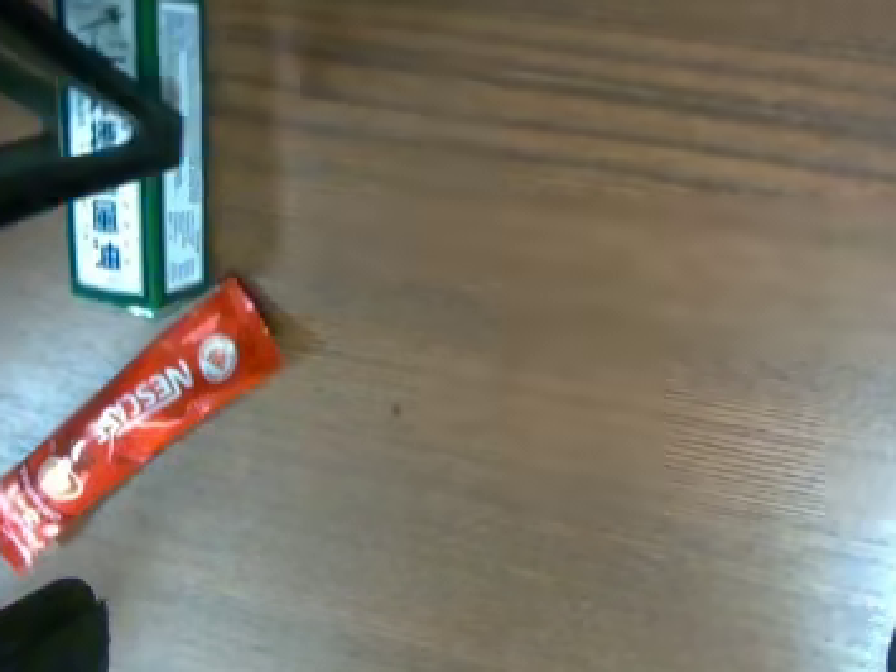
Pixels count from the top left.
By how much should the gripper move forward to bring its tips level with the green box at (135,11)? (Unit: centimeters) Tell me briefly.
16.1 cm along the approach axis.
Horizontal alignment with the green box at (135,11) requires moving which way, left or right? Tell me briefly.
The answer is left.
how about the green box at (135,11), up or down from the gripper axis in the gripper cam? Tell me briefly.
Looks like up.
